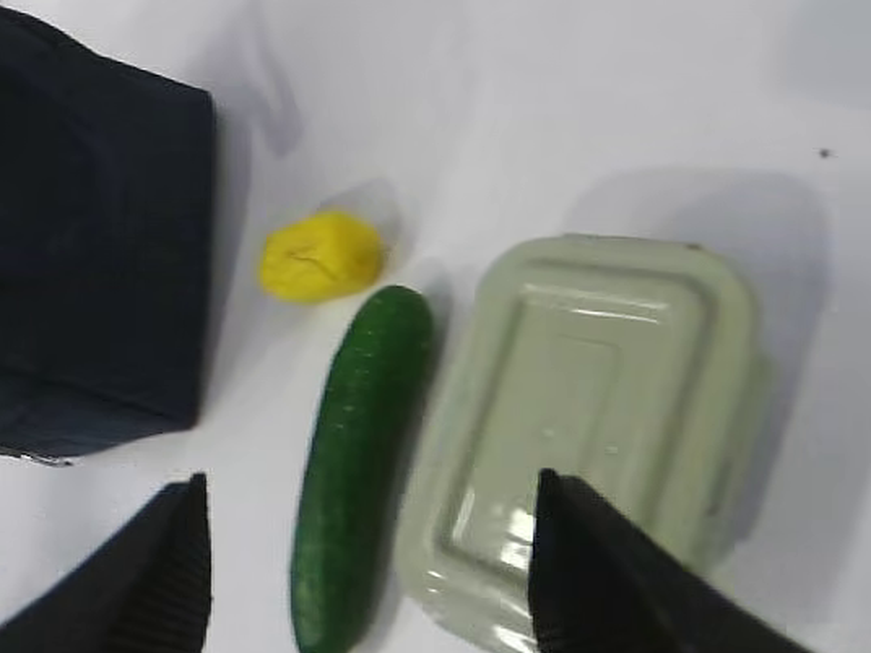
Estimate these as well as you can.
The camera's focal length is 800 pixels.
Prompt: whats the distance gripper tips -> the cucumber at pixel (358, 463)
Report lengths in millimetres. No need to be exact.
Response: approx 233mm

